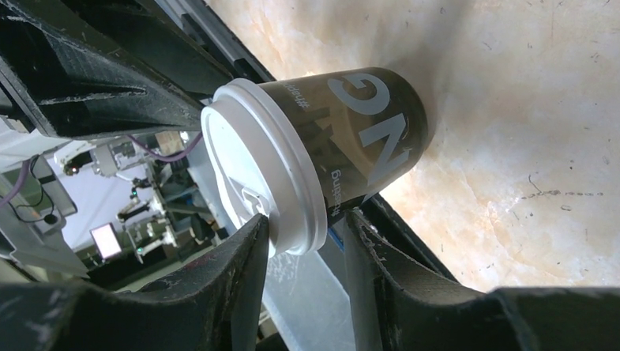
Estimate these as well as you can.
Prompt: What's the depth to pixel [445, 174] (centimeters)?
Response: 19.3 centimetres

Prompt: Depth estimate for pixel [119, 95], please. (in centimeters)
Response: 16.7 centimetres

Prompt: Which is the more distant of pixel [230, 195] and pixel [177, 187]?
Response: Pixel [177, 187]

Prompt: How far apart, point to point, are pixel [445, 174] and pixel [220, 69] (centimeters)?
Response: 14.2 centimetres

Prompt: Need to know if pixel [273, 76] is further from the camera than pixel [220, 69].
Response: Yes

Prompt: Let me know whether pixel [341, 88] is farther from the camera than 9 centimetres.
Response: Yes

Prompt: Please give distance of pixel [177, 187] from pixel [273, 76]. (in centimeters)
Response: 348.1 centimetres

